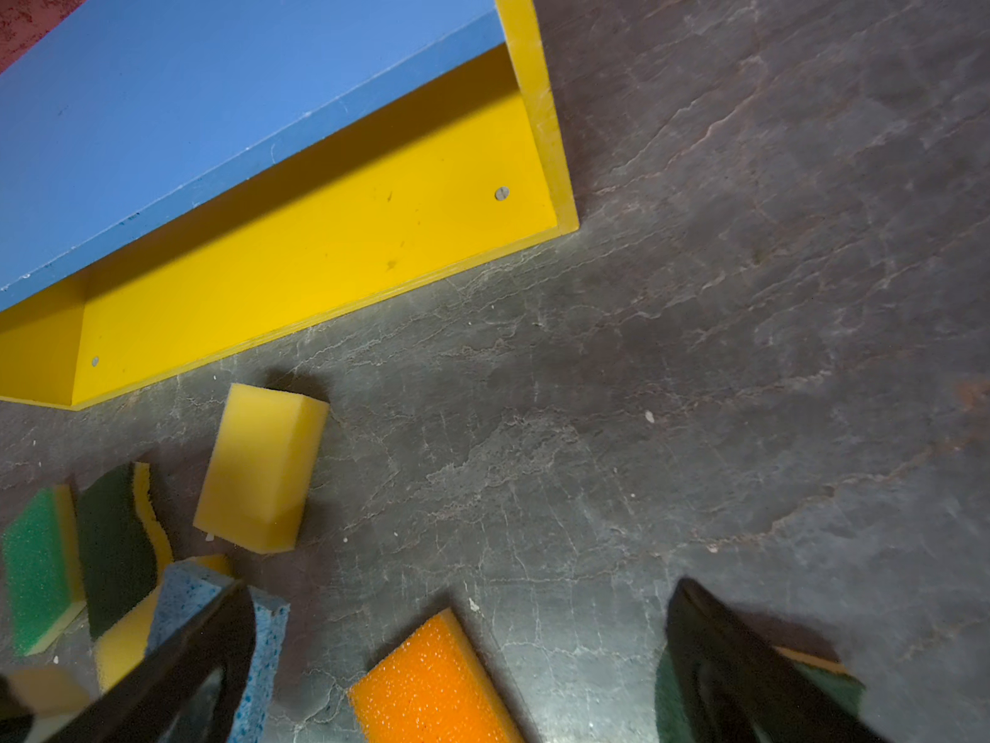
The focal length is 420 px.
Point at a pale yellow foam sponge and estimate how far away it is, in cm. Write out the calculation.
Location: (270, 429)
Edges: (211, 456), (309, 482)
Apparent size = √((309 - 211)² + (482 - 456)²) = 101 px
Real size ≈ 7.5 cm
Depth = focal length × real size / apparent size = 420 × 7.5 / 101 = 31.2 cm
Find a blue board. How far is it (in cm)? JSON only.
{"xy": [162, 98], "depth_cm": 21.9}
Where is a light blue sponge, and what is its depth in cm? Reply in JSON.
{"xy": [191, 586], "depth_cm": 22.5}
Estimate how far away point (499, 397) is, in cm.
26.4
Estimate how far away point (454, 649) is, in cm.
22.3
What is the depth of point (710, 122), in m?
0.253
